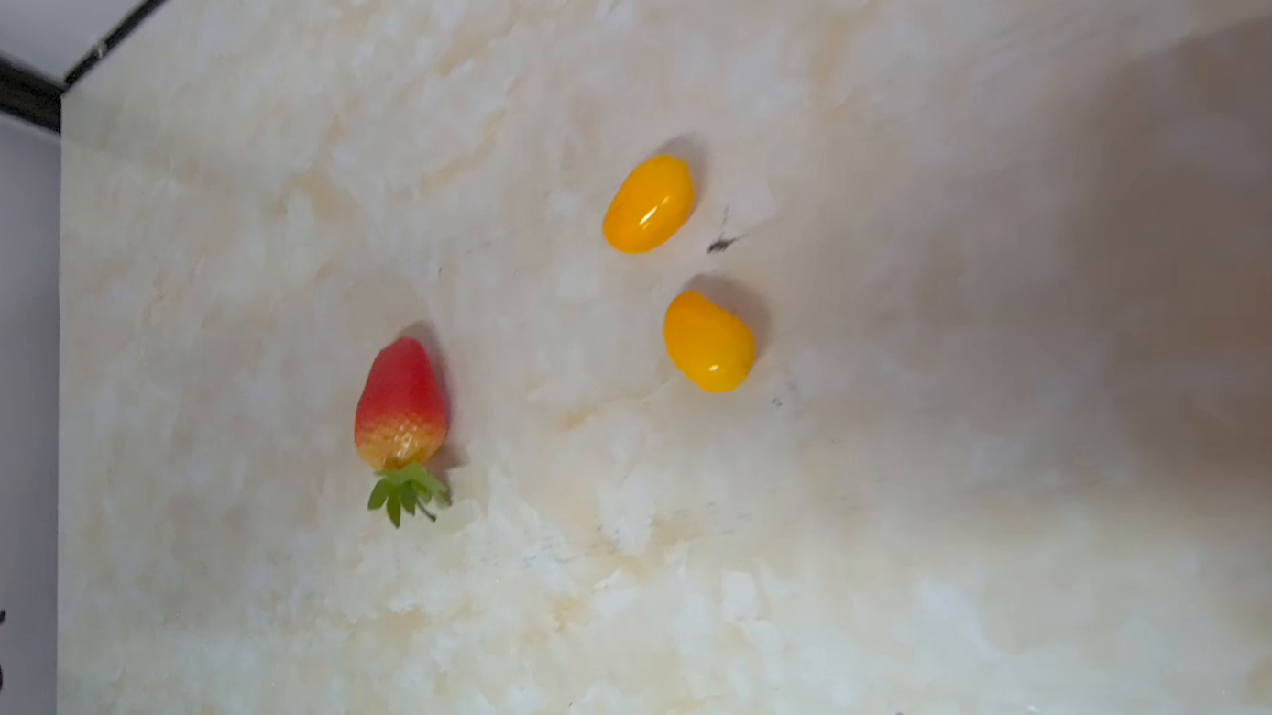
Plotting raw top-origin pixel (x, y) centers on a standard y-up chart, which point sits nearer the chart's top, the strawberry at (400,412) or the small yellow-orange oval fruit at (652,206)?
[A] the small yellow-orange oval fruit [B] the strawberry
[B] the strawberry
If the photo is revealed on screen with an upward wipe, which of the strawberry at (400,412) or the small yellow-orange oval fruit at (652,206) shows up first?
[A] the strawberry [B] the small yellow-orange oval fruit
[A] the strawberry
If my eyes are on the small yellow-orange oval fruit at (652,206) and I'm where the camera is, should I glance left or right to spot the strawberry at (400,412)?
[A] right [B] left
[B] left
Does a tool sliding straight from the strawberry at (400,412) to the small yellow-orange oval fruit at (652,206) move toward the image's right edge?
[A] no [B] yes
[B] yes
